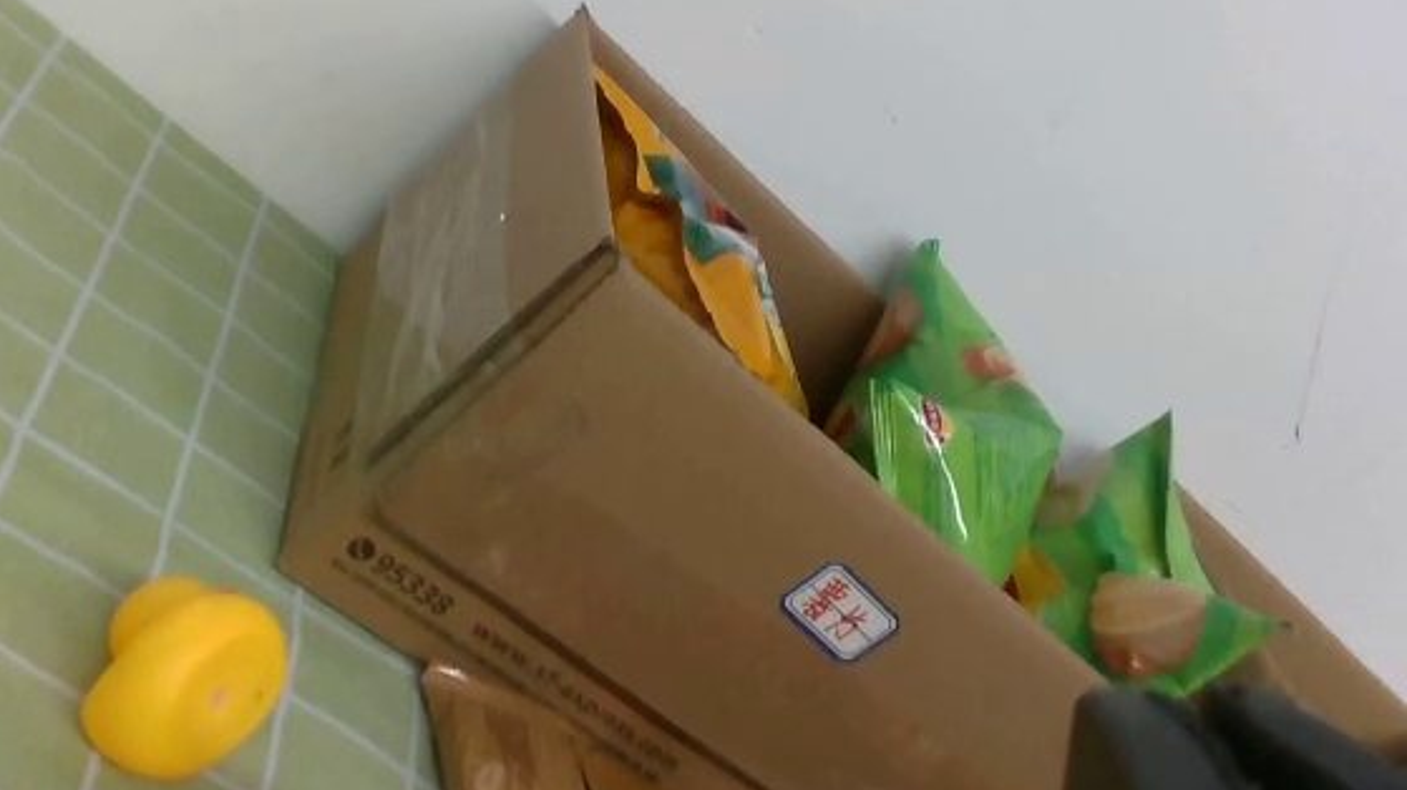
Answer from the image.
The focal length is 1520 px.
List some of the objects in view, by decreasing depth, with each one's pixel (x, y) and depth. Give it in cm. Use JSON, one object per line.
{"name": "green snack bag", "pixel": [1111, 567], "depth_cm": 57.0}
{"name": "green snack bag", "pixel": [937, 408], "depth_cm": 53.3}
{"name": "orange snack bag", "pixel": [665, 217], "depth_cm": 49.7}
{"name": "yellow rubber duck", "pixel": [195, 667], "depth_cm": 35.0}

